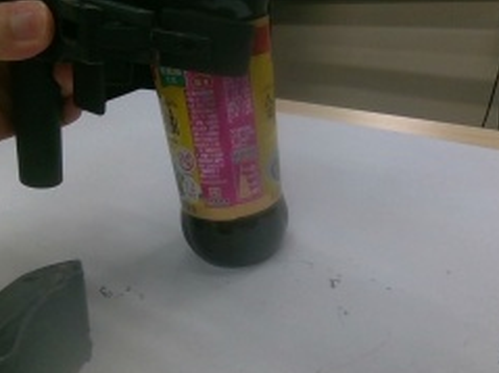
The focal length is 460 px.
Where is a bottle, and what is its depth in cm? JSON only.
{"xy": [220, 107], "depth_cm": 21.4}
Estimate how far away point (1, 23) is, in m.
0.171
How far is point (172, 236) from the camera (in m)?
0.306
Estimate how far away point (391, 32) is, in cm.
140.7
